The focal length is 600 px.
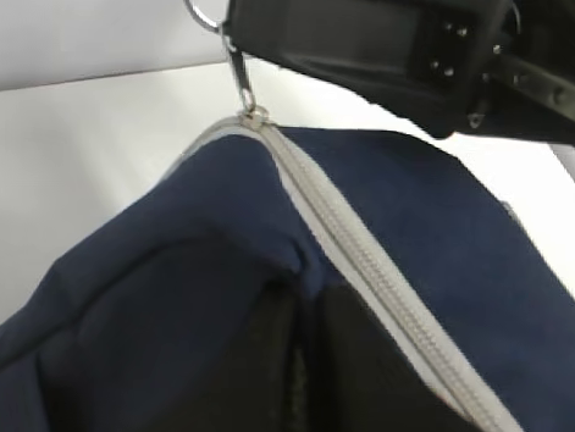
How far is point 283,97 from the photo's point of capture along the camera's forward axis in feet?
1.70

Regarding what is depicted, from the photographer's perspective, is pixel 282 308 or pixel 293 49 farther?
pixel 293 49

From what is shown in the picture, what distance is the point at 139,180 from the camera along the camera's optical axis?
0.40m

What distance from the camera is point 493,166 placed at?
2.124ft

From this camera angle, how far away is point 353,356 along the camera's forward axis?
0.09m

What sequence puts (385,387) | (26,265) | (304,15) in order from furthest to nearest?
1. (26,265)
2. (304,15)
3. (385,387)

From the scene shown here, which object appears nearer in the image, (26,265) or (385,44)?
(385,44)

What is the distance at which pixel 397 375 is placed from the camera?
0.09m

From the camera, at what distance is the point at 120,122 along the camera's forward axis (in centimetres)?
41.0

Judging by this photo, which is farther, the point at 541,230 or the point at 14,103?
the point at 541,230

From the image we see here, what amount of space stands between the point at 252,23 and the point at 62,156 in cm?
25.9

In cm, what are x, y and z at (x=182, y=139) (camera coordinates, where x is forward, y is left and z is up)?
(43.2, 7.5, 5.5)

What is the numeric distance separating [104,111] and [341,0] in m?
0.29

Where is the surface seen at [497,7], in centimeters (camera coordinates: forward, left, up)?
(15.0, -5.3, 5.2)

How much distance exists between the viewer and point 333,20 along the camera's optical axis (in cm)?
15.2

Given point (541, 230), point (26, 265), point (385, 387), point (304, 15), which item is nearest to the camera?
point (385, 387)

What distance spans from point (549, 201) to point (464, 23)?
0.58 m

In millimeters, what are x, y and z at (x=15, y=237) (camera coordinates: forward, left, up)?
(332, 148, -11)

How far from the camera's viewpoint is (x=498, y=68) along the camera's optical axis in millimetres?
158

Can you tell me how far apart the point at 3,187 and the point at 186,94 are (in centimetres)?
16.0

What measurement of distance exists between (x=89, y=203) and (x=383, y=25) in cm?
25.9

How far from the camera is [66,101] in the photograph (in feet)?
1.30

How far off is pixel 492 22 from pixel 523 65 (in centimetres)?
1.4
